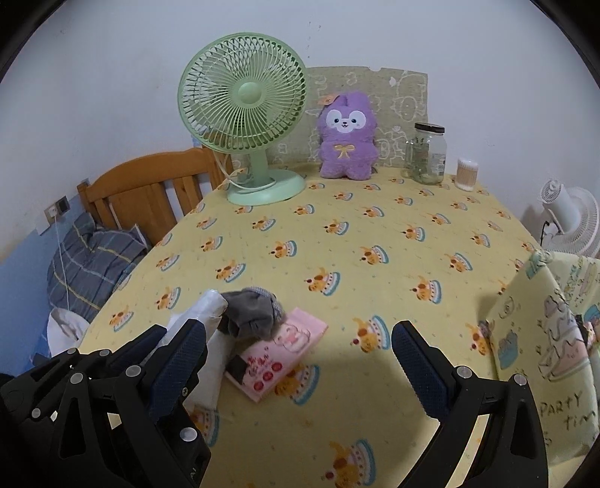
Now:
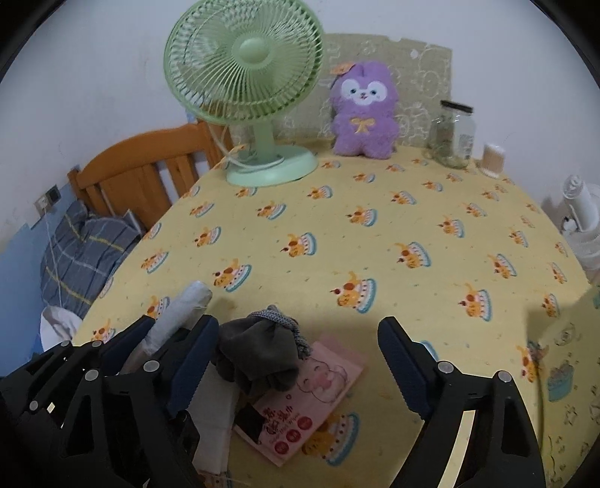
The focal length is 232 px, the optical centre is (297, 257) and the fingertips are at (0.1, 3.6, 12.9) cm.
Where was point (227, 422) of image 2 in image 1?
[220, 369]
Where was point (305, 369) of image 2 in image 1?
[280, 330]
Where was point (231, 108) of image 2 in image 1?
[231, 140]
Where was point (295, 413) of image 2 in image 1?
[270, 360]
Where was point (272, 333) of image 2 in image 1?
[256, 299]
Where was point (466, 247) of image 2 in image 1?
[425, 248]
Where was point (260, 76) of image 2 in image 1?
[255, 114]
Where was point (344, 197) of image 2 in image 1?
[323, 212]
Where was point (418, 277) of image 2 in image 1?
[376, 271]
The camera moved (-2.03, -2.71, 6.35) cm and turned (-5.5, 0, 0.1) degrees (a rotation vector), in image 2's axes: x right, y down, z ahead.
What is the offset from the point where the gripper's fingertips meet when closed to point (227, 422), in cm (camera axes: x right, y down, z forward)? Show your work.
Same point in image 1: (220, 369)
Lens distortion: too large to triangulate
Depth ≈ 11.0 cm
Right of the camera ≈ -4.3 cm
Down from the camera ≈ 10.1 cm
Offset = (right, down, depth) − fingertips = (-4.3, 10.1, 11.0) − (0.1, 3.6, 12.9) = (-4.4, 6.5, -1.9) cm
Between the fingers? no
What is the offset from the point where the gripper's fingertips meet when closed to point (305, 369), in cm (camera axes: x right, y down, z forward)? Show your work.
Same point in image 1: (280, 330)
Lens distortion: too large to triangulate
Depth ≈ 13.8 cm
Right of the camera ≈ 0.5 cm
Down from the camera ≈ 7.3 cm
Offset = (right, down, depth) − fingertips = (0.5, 7.3, 13.8) − (0.1, 3.6, 12.9) = (0.4, 3.7, 0.9) cm
Between the fingers? no
